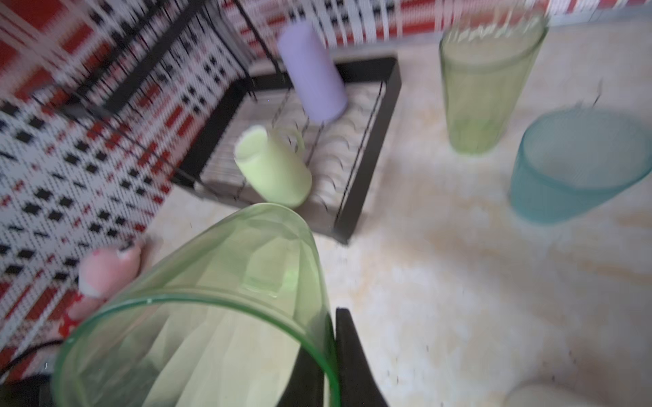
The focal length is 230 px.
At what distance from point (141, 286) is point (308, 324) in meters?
0.05

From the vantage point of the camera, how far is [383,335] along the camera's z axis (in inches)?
10.58

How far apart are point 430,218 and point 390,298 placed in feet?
0.37

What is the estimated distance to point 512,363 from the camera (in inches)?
8.59

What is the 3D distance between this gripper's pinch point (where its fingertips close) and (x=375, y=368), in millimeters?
212

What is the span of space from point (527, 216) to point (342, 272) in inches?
8.96

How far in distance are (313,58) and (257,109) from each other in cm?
27.6

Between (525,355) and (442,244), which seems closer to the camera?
(525,355)

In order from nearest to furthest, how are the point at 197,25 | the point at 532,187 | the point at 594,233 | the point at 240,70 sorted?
the point at 532,187 → the point at 594,233 → the point at 197,25 → the point at 240,70

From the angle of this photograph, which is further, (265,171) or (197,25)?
(197,25)

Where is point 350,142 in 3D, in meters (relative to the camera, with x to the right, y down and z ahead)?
(0.040, -0.095, 0.402)

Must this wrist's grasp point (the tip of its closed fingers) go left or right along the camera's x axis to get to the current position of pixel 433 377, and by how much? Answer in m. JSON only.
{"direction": "right", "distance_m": 0.107}

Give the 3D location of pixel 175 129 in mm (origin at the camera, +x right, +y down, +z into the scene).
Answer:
(-429, -185, 639)

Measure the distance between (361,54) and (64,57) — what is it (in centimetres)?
61.8

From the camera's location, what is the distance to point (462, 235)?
0.28 metres

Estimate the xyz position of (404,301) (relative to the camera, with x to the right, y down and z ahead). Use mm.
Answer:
(93, 115, 277)

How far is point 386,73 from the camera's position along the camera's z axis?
389 mm

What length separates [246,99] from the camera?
2.017 ft

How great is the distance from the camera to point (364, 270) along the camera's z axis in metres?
0.31

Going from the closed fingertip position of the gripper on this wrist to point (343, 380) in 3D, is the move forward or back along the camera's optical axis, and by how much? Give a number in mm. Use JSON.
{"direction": "back", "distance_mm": 34}

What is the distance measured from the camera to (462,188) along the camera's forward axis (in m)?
0.31

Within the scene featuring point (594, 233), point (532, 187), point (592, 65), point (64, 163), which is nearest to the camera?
point (532, 187)

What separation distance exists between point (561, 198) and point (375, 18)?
509 mm

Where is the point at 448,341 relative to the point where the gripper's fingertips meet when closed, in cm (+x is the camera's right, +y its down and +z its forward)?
(12.7, 9.1, 14.9)

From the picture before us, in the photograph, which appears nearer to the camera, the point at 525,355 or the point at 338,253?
the point at 525,355

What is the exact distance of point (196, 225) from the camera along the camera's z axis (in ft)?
1.64

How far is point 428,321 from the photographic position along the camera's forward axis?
0.26 m
